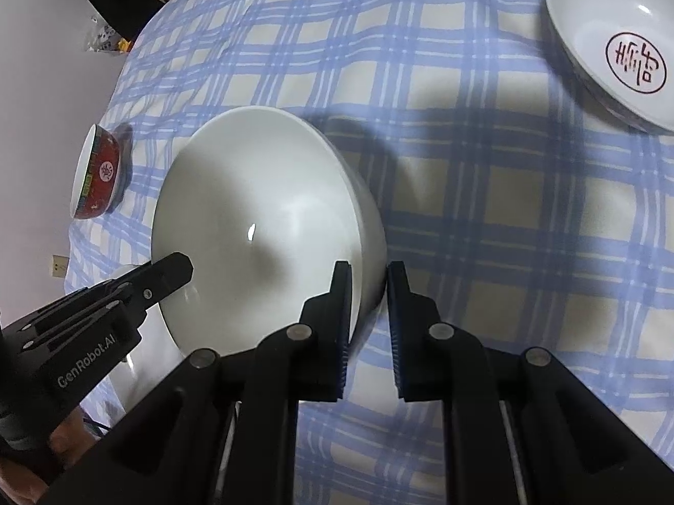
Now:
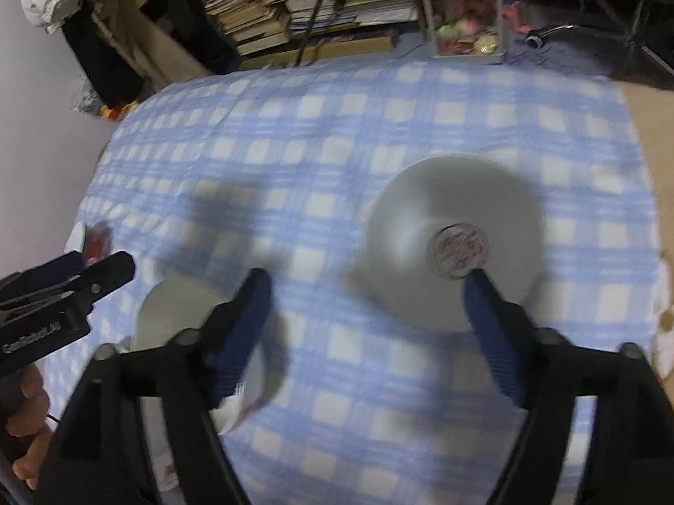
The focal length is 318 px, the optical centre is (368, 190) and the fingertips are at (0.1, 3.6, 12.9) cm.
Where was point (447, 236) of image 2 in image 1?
[618, 45]
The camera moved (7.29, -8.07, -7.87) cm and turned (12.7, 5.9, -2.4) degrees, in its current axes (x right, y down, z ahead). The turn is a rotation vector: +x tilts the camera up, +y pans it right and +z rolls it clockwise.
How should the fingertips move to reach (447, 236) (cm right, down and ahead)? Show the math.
Same point in image 1: (618, 45)
Lens distortion: too large to triangulate
Depth ≈ 22.9 cm
Right of the camera ≈ 5.9 cm
Down from the camera ≈ 3.4 cm
From the fingertips = (right, down, depth) − fingertips = (5.9, 3.4, 22.9) − (0.1, 3.6, 12.9) = (5.8, -0.2, 10.0) cm
Would closing now pinch that exact spot? no
